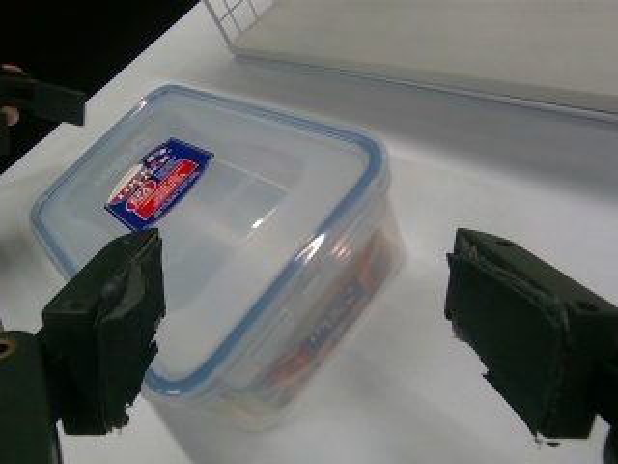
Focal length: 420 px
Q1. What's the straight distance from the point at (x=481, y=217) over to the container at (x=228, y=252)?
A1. 4.9 inches

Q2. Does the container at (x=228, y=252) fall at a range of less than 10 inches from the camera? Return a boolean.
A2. True

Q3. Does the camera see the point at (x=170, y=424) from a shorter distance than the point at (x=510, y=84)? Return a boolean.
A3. True

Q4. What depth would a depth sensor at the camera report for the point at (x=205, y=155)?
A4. 7.7 inches

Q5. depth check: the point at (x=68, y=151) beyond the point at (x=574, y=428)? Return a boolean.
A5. True

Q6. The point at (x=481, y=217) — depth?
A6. 8.2 inches

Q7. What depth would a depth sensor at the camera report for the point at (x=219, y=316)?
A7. 5.6 inches

